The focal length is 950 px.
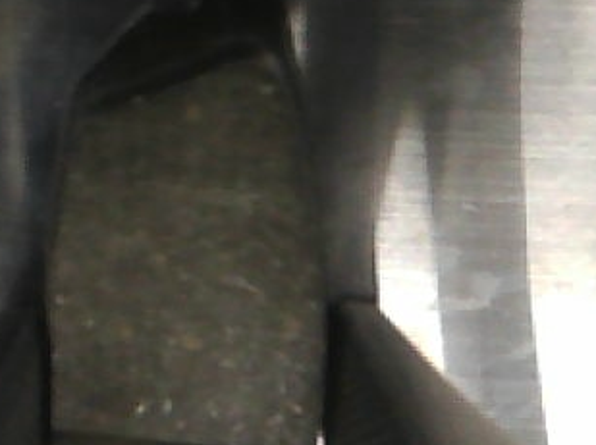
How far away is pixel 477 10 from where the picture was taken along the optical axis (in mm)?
120

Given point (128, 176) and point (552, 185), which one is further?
point (552, 185)

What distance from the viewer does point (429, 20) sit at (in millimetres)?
119

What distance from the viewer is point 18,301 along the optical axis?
130 millimetres

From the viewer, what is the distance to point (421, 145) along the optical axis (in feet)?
0.413

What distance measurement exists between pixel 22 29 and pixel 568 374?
0.088 meters

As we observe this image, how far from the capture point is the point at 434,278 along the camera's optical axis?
0.133m

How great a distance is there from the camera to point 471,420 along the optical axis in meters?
0.093

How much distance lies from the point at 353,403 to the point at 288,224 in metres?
0.020

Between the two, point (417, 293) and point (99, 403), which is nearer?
point (99, 403)

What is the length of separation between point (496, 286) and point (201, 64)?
0.183ft

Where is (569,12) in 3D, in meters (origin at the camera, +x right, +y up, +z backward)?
(0.033, 0.026, -0.120)

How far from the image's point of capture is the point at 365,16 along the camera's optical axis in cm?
11.8

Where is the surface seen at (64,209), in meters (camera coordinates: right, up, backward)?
(-0.026, 0.001, -0.105)

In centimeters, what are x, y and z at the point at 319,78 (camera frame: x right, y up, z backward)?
(0.3, 1.8, -12.0)

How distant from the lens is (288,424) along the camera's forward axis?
11.7 centimetres

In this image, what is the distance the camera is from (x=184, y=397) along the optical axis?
11.5 centimetres

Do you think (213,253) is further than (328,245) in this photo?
No

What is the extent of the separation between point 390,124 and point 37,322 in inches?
2.01

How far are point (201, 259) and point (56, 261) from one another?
17mm
